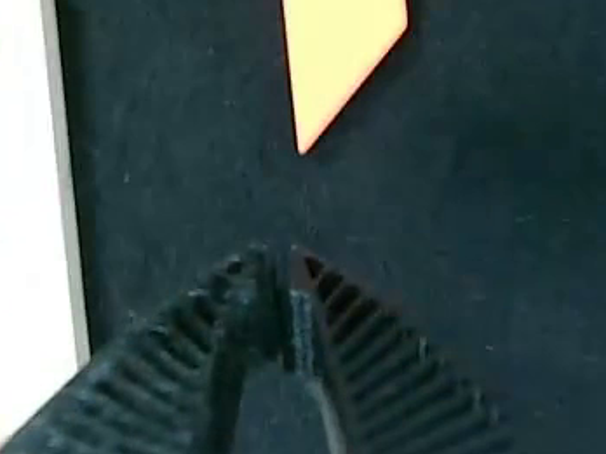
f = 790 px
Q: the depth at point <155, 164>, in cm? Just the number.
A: 17.6
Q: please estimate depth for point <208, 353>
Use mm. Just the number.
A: 106
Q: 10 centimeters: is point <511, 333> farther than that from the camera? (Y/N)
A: Y
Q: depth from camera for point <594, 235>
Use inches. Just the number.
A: 6.9
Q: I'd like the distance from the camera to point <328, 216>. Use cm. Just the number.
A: 17.7
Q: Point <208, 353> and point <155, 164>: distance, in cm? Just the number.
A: 7.8
